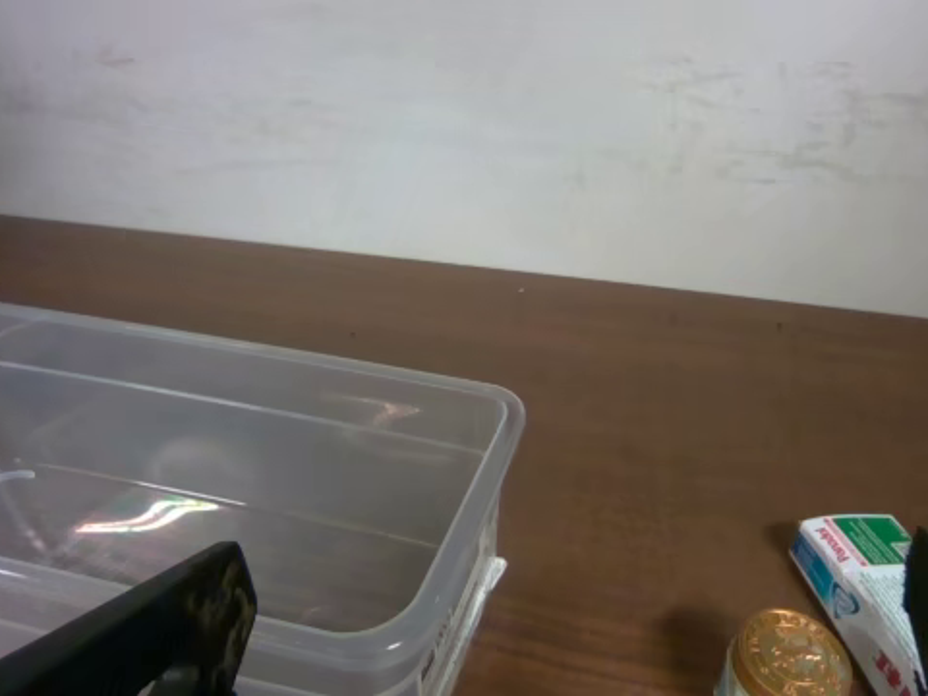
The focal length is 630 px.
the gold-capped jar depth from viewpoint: 0.220 meters.
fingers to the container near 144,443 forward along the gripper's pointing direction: 0.207 meters.
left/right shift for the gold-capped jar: Right by 0.082 meters.
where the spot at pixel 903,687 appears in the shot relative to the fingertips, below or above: Below.
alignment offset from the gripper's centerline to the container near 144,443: Left by 0.219 meters; down by 0.114 meters.
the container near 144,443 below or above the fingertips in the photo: Above.
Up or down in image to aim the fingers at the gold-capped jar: Down.
